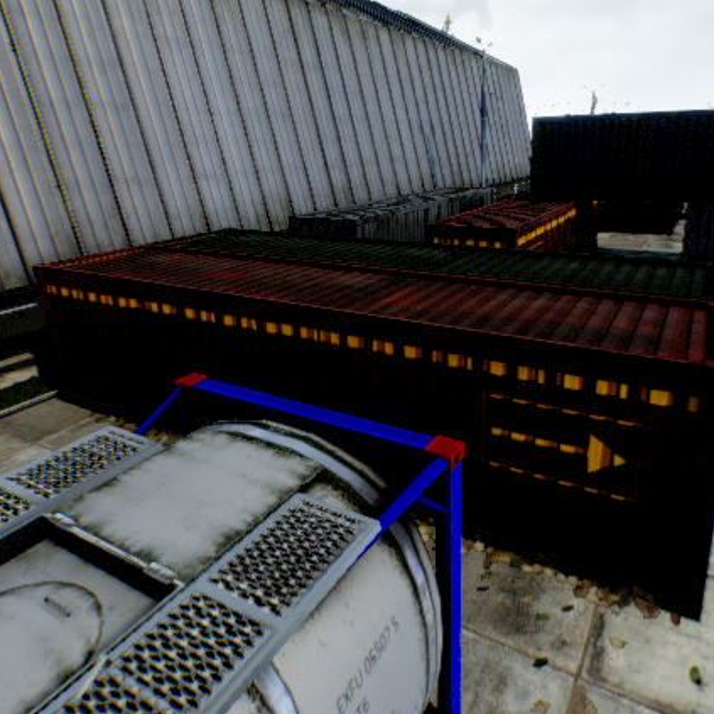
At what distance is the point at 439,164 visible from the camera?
106 ft

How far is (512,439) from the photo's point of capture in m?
6.65

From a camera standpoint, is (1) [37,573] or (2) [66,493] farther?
(2) [66,493]

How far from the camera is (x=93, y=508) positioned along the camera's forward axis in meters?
3.85

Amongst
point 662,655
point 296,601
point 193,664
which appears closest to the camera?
point 193,664

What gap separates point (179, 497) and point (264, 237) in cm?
1127

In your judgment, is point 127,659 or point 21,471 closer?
point 127,659

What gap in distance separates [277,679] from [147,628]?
746 millimetres

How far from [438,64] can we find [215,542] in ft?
118

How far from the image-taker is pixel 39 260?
47.0 feet

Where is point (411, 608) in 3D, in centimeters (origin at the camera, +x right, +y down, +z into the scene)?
(41, 174, 401)

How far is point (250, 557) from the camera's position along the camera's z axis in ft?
10.8

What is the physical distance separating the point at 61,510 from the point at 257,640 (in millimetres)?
1832

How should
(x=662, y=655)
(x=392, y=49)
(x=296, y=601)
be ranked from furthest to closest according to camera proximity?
(x=392, y=49), (x=662, y=655), (x=296, y=601)

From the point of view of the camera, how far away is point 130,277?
999cm

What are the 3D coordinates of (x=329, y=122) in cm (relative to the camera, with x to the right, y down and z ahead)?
(-117, -1078, 2376)

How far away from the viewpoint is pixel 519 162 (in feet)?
145

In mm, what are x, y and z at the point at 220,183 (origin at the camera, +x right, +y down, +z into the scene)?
(-4696, -6165, 18819)

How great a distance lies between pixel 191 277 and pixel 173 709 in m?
8.60

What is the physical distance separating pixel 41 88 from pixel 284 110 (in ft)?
30.8

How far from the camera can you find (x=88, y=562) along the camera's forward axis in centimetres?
364

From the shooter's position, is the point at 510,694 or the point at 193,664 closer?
the point at 193,664

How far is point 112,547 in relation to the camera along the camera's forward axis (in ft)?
11.5
